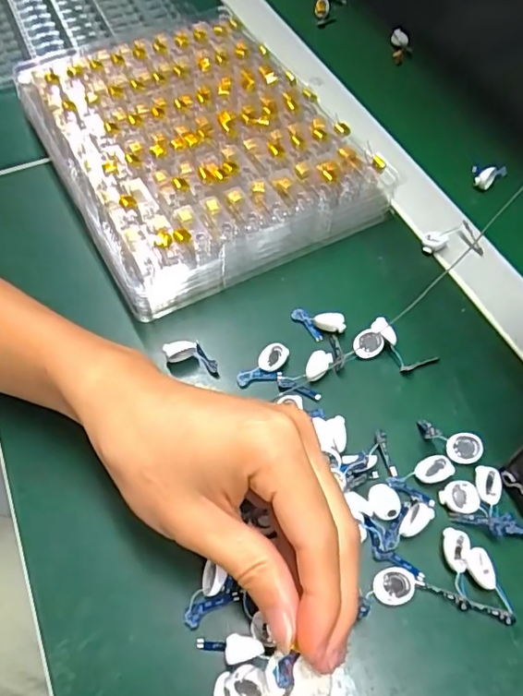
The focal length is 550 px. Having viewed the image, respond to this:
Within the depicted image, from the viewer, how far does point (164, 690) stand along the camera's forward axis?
0.785ft

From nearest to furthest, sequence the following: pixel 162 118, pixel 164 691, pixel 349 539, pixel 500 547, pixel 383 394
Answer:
pixel 349 539 → pixel 164 691 → pixel 500 547 → pixel 383 394 → pixel 162 118

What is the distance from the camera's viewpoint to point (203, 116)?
411 mm

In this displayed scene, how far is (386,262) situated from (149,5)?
0.403 meters

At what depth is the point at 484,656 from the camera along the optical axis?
24.5 centimetres

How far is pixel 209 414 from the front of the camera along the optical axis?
215mm

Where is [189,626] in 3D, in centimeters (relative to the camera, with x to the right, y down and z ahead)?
(-3.3, 12.8, 25.1)

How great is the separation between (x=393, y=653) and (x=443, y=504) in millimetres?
74

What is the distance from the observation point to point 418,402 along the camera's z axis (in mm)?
315

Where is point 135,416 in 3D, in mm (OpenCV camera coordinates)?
(-52, 28, 225)

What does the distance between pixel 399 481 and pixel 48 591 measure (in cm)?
18.2

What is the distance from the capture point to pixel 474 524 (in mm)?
271

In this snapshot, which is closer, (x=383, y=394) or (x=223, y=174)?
(x=383, y=394)

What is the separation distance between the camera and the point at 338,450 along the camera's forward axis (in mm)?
289

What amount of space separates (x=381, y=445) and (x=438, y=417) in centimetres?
4.4

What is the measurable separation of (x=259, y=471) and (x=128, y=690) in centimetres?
12.4

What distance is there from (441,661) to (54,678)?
17.2cm

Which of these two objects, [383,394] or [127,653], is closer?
[127,653]

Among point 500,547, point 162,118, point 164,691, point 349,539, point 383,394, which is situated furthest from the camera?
point 162,118

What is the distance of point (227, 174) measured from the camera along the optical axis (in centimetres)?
36.3

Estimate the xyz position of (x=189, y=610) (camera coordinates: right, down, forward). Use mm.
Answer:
(-33, 121, 253)

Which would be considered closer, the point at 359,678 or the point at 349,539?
the point at 349,539

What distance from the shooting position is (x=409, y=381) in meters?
0.321
